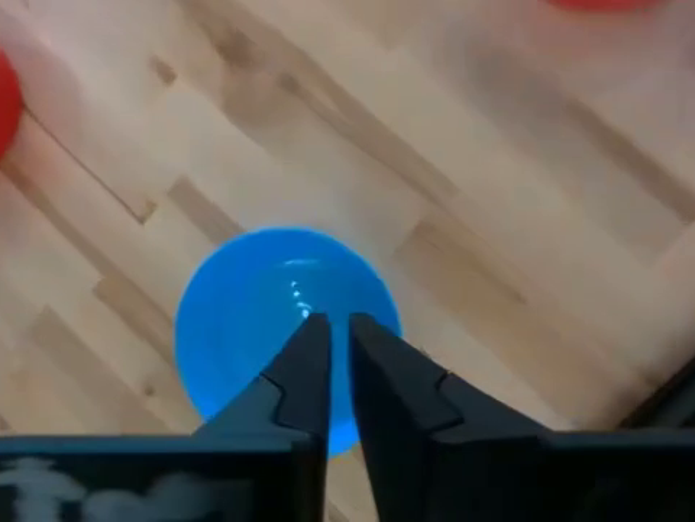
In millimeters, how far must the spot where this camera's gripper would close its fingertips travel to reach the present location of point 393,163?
180

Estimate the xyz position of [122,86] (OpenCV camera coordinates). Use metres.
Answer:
(-0.145, -0.112, 0.289)

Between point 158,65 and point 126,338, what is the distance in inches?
6.91

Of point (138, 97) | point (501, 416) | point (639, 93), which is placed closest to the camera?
point (501, 416)

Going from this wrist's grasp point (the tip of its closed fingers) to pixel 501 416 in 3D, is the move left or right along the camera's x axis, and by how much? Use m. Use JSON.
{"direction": "right", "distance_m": 0.021}

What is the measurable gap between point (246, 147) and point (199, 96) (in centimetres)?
4.5

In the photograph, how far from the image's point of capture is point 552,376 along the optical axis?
0.268 metres

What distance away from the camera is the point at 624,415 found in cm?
26.5

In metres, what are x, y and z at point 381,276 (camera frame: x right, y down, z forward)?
(0.019, 0.009, 0.276)

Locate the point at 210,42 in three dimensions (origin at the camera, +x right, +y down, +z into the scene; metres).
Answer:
(-0.084, -0.134, 0.281)

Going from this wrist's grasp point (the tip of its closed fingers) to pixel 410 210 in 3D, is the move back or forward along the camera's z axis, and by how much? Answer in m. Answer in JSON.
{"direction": "forward", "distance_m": 0.163}

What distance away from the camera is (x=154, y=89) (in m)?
0.287

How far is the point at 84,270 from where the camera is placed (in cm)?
29.8

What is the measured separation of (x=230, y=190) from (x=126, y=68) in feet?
0.347

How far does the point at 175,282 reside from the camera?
0.291 m

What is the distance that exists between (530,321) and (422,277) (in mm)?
63

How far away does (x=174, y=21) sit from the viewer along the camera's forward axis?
283 millimetres

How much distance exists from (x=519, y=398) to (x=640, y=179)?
13.2 cm

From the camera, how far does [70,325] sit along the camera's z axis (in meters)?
0.301

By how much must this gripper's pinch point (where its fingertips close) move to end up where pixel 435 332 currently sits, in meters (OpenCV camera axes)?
(0.049, 0.023, 0.164)

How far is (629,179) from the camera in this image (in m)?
0.259

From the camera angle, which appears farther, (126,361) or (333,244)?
(126,361)

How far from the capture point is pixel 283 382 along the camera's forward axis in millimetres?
72

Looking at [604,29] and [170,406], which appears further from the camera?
[170,406]

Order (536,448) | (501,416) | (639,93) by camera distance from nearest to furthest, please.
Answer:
(536,448)
(501,416)
(639,93)

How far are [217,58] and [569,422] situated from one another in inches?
11.46

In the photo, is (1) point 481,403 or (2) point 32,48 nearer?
(1) point 481,403
